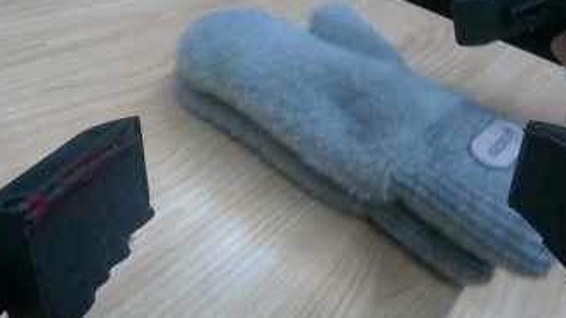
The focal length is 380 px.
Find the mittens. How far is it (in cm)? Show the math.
Pixel: (334, 94)
Edge pixels: (330, 205), (418, 75)
Span in pixels = √((418 − 330)² + (205 − 75)²) = 157 px
Real span ≈ 8.0 cm
Depth = focal length × real span ÷ span in pixels = 380 × 8.0 ÷ 157 = 19.4 cm
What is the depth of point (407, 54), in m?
0.36
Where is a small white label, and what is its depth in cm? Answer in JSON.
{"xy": [497, 146], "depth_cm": 16.3}
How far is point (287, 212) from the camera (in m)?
0.19
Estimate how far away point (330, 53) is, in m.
0.20
